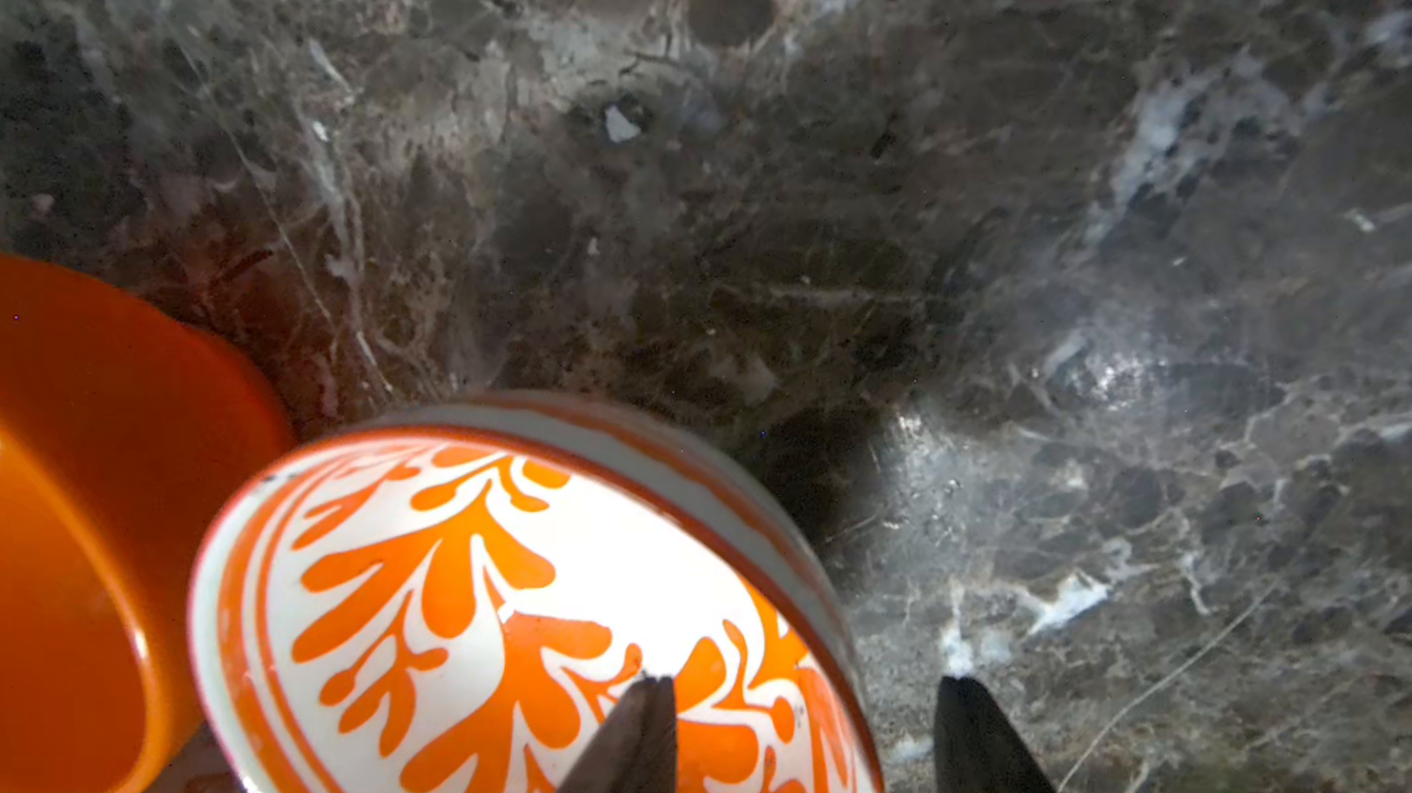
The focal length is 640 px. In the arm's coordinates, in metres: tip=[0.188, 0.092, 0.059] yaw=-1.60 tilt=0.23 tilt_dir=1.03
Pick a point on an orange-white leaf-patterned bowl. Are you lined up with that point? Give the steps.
Orange-white leaf-patterned bowl: pixel (505, 640)
Going straight down, the gripper lands at: (847, 493)
Offset right in the picture ≈ -0.074 m
Offset up in the picture ≈ -0.031 m
Picture right, in the arm's axes = (cos(yaw), sin(yaw)) = (cos(-1.60), sin(-1.60)) = (-0.029, -1.000)
Picture up, in the arm's axes = (-sin(yaw), cos(yaw)) = (1.000, -0.029)
Move = offset right × picture right + offset up × picture up = -0.074 × (-0.029, -1.000) + (-0.031) × (1.000, -0.029) = (-0.029, 0.075) m
New position = tip + move = (0.188, 0.092) + (-0.029, 0.075) = (0.159, 0.167) m
Length of the move = √((-0.029)² + 0.075²) = 0.080 m
Lined up (within 0.02 m)? 0.080 ≥ 0.02, so no
